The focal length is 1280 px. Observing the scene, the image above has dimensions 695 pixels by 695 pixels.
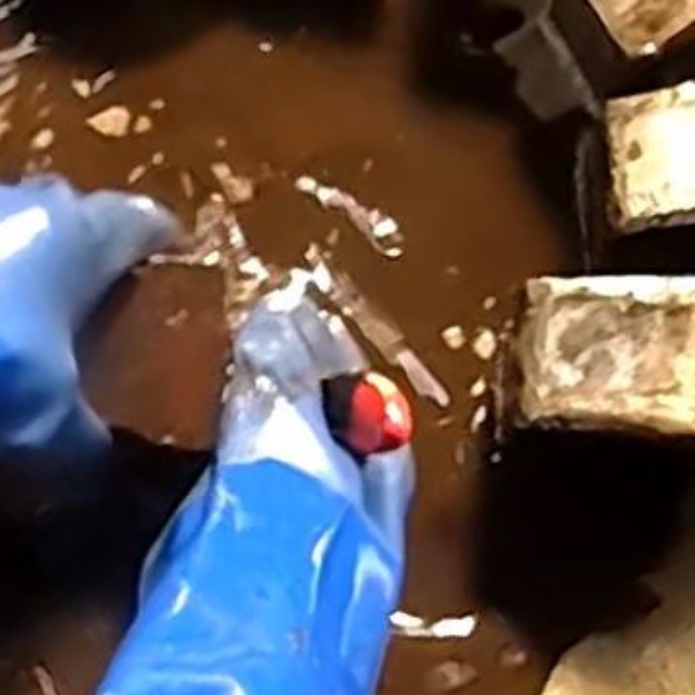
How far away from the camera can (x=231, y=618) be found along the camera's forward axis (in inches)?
13.35

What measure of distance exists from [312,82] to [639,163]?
145 mm

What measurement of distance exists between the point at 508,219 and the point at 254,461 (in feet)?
0.639

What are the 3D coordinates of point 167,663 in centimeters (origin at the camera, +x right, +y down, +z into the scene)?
(-4.4, 7.7, 31.7)

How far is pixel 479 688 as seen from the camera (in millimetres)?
496

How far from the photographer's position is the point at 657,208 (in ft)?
1.599

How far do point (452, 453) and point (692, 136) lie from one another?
0.154m

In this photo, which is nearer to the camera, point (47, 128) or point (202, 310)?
point (202, 310)

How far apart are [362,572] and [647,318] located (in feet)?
0.480

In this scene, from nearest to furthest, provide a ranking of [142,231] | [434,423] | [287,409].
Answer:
[287,409] → [142,231] → [434,423]

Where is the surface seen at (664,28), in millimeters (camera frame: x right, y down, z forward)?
(125, -126, 505)

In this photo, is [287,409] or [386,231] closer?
[287,409]

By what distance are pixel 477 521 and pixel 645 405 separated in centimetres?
9.1

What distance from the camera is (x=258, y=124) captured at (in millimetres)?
541

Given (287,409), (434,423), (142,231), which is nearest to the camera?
(287,409)

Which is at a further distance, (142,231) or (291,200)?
(291,200)

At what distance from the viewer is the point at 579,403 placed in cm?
46.4

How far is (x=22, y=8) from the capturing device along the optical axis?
0.543 metres

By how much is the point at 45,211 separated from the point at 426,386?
177 mm

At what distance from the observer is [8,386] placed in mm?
402

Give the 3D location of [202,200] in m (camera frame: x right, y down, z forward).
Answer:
(-0.061, -0.062, 0.532)

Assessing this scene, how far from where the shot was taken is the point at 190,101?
53.9 cm

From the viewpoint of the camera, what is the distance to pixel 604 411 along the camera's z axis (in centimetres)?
46.1
